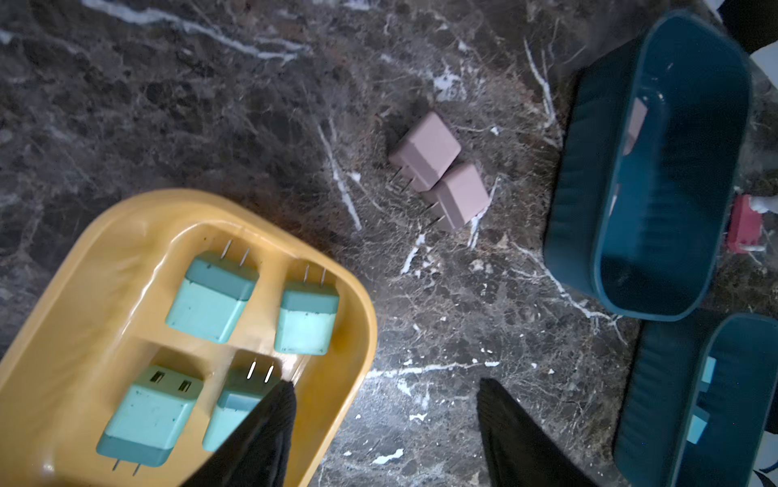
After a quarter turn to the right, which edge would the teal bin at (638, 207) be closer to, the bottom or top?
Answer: Bottom
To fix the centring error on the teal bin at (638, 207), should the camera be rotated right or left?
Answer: Right
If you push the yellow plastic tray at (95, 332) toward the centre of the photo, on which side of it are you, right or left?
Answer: Left
